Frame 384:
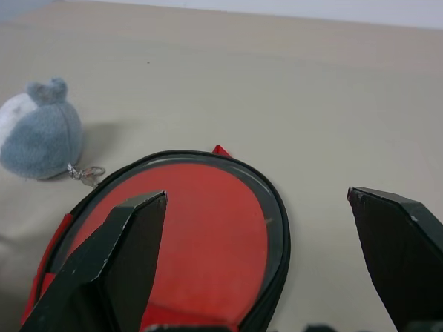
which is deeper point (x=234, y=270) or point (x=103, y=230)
Point (x=234, y=270).
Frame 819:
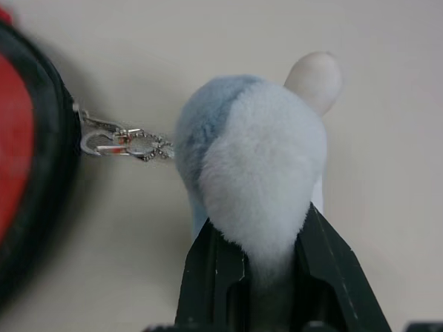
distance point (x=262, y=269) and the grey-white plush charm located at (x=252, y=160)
About 24 mm.
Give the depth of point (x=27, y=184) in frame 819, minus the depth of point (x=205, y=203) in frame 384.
-122 mm.
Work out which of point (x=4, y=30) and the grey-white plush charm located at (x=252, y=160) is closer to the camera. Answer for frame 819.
The grey-white plush charm located at (x=252, y=160).
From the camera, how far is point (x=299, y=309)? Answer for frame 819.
About 66 mm.
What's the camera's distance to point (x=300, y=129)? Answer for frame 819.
About 66 mm.
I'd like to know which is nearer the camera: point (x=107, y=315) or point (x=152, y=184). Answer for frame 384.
Point (x=107, y=315).
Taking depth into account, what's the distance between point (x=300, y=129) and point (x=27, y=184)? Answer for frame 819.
About 118 mm.
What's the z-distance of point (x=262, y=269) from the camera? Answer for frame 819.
About 63 mm.
